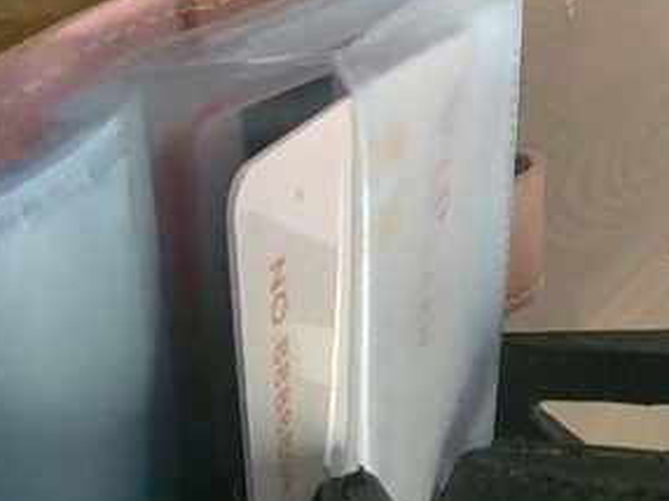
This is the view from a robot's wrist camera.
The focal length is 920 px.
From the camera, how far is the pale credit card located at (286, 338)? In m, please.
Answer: 0.078
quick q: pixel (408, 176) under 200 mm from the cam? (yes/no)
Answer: Yes
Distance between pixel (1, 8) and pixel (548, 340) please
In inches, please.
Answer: 4.4
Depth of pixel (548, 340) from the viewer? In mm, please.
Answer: 153
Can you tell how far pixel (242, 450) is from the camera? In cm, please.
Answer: 8.3
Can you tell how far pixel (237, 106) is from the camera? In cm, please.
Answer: 7.2
